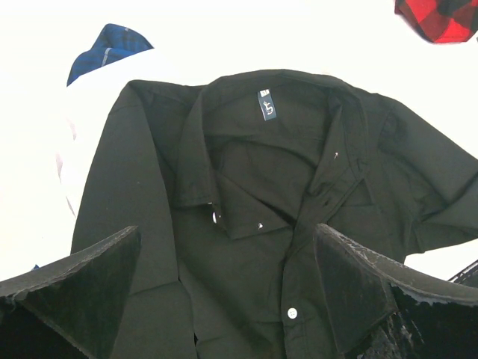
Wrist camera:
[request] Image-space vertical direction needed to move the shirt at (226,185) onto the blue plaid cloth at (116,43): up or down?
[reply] Up.
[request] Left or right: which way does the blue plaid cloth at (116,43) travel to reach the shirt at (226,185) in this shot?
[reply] Right.
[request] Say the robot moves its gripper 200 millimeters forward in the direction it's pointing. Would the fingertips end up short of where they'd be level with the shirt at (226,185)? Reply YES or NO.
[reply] NO.
